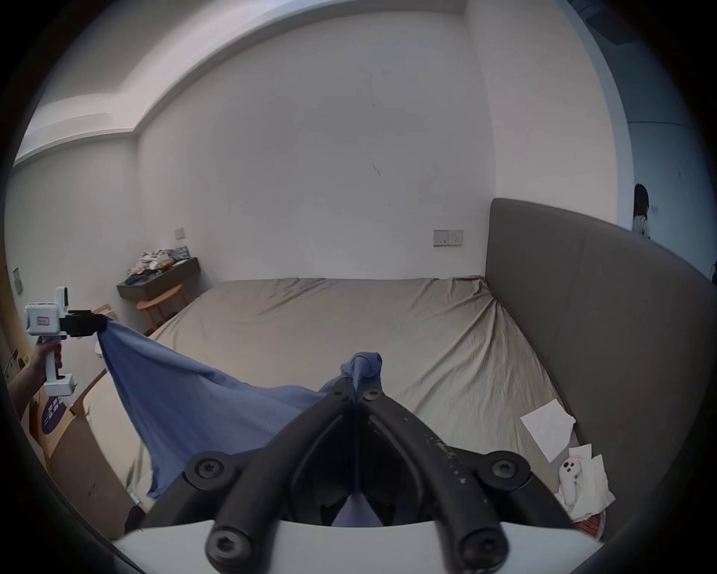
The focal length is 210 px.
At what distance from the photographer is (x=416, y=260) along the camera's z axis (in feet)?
4.014

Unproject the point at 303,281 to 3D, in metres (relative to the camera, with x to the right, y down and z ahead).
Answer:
(-0.365, -0.043, 1.374)

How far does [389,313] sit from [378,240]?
1.547 ft

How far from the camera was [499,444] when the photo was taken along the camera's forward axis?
345 mm

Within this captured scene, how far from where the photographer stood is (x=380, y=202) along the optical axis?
111.8 cm

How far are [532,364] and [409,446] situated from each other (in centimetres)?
78.4

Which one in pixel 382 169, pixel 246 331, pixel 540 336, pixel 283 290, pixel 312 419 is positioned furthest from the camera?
pixel 283 290

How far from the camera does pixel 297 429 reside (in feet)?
0.205

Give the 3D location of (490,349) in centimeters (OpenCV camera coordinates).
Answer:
(47.8, 22.2, 65.1)

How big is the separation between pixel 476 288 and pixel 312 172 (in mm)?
1147

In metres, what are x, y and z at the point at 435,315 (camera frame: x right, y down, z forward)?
(0.341, 0.125, 0.895)

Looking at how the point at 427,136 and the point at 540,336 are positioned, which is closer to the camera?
the point at 540,336

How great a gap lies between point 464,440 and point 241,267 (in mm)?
1679

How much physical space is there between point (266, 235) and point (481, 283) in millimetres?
1404

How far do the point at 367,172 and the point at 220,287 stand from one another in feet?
4.457

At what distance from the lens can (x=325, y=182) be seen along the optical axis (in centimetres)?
111.7

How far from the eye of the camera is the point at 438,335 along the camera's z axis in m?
0.770

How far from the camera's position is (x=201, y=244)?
4.777 feet

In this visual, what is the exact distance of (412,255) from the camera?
1.214 meters

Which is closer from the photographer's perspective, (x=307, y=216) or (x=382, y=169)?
(x=382, y=169)

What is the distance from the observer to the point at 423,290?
1.119 meters

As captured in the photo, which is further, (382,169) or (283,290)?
(283,290)

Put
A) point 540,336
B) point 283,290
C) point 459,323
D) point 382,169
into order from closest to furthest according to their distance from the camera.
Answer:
1. point 540,336
2. point 459,323
3. point 382,169
4. point 283,290
